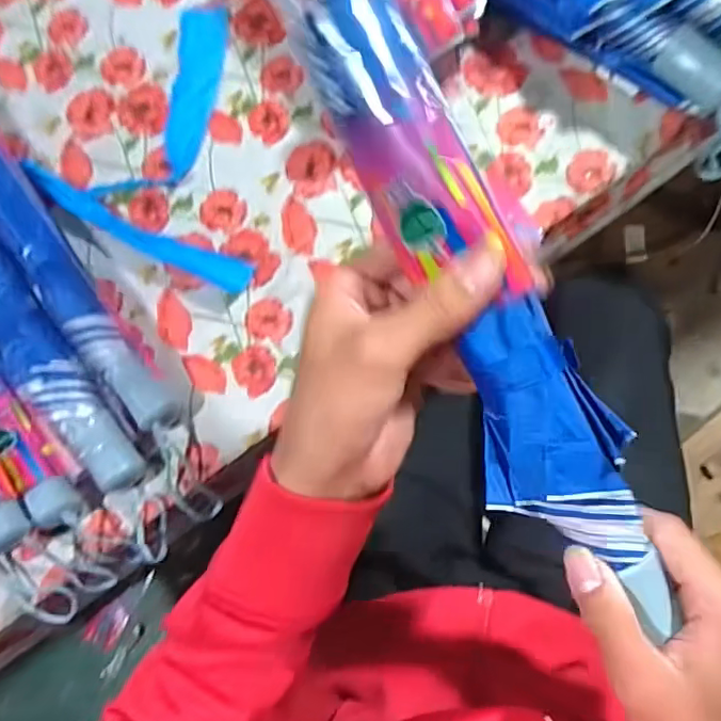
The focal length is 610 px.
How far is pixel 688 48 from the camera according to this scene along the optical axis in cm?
43.3

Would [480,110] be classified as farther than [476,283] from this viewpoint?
Yes

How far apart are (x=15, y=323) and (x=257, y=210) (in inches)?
8.44

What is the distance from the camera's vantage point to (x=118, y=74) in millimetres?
588

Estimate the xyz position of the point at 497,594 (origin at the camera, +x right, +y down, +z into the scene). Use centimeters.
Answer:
(10.5, 17.7, 43.7)

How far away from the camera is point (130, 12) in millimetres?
600

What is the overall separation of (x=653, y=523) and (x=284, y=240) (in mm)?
369

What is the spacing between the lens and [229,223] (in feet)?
1.773

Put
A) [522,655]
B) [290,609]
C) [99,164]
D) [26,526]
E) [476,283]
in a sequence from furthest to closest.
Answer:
[99,164] > [26,526] > [522,655] > [290,609] > [476,283]

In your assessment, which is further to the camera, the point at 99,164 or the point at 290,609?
the point at 99,164

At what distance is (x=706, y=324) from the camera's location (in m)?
1.138

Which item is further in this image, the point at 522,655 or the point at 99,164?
the point at 99,164

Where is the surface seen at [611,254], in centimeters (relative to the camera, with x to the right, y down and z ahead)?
(51.3, -21.1, 120.4)

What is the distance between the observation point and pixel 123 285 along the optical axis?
0.550m

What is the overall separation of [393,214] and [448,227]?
28 millimetres

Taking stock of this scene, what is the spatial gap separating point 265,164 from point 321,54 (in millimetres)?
297

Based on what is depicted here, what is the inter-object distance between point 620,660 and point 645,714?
0.079ft

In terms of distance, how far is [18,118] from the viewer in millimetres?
603

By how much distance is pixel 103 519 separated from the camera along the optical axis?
0.507 meters

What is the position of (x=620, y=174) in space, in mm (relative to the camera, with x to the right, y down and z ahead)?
(214, -150, 489)

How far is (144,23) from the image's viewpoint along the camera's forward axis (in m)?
0.596

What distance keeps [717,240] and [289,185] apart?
986 millimetres

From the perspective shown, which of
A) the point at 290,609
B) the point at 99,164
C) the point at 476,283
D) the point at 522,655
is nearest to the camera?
the point at 476,283
